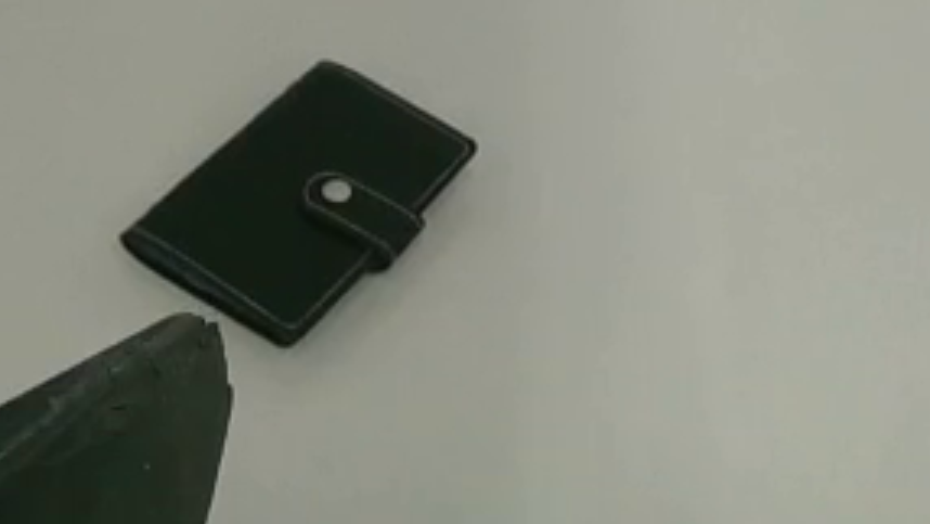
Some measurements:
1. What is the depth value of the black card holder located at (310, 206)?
Approx. 17.3 in
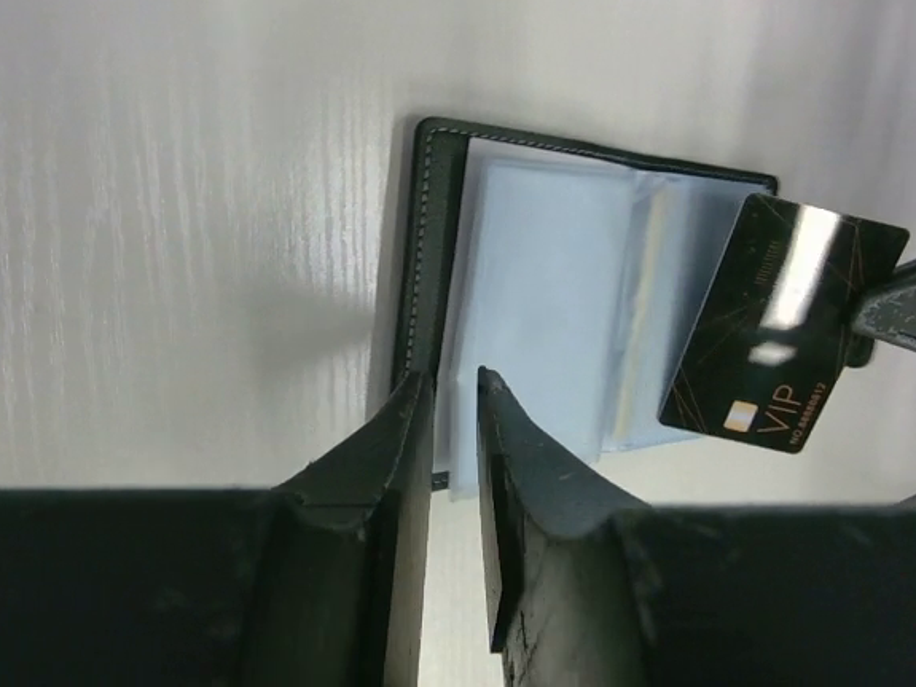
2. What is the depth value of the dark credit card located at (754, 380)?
Approx. 8.6 in
